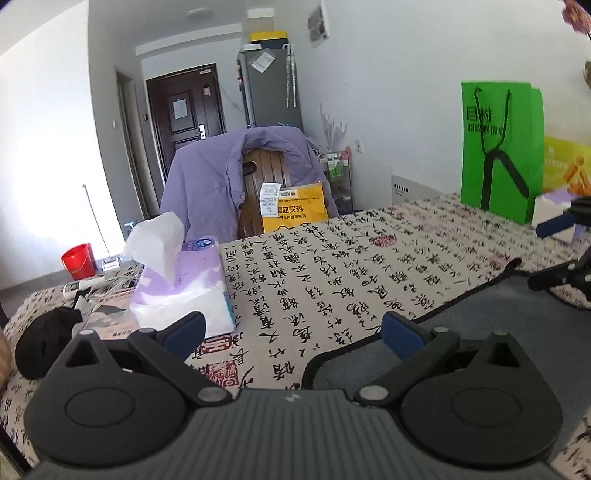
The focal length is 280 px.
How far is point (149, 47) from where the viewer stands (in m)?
3.041

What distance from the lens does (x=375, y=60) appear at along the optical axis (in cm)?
125.5

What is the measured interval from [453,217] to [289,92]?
8.937 feet

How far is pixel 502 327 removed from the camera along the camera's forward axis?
20.1 centimetres

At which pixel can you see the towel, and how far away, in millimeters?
(480,325), 213 millimeters

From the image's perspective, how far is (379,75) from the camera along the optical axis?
1.281m

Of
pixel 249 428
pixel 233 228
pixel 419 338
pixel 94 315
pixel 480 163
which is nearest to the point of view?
pixel 249 428

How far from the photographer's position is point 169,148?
4.105 m

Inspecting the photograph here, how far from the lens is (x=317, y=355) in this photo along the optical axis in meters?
0.222

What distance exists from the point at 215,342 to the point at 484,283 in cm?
30.7

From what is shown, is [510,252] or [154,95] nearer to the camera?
[510,252]

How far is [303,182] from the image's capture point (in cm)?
83.7

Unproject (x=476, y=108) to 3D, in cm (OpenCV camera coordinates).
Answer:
(37.2, -28.2, 42.1)

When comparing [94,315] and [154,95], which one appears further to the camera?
[154,95]

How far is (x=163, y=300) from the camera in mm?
242

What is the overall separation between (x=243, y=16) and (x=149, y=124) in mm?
2297

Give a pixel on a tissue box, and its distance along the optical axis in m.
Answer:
[185, 292], 0.247 m

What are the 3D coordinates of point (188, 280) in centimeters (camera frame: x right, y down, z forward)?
(-10.4, 3.4, 25.7)

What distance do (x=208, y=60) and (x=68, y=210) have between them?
3.257 meters
